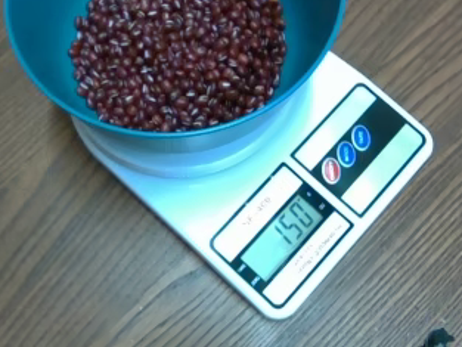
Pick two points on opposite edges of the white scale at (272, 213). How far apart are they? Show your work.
True size ≈ 14.9 cm
Edges: (172, 228), (334, 56)
Size in the image = √((334 - 172)² + (228 - 56)²) = 236 px
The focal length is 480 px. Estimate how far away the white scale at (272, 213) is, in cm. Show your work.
Depth = focal length × true size / size in the image = 480 × 14.9 / 236 = 30.3 cm
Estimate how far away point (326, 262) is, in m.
0.275
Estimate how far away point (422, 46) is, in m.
0.329
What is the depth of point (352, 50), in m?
0.331
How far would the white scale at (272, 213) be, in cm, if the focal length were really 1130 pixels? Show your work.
Depth = focal length × true size / size in the image = 1130 × 14.9 / 236 = 71.3 cm
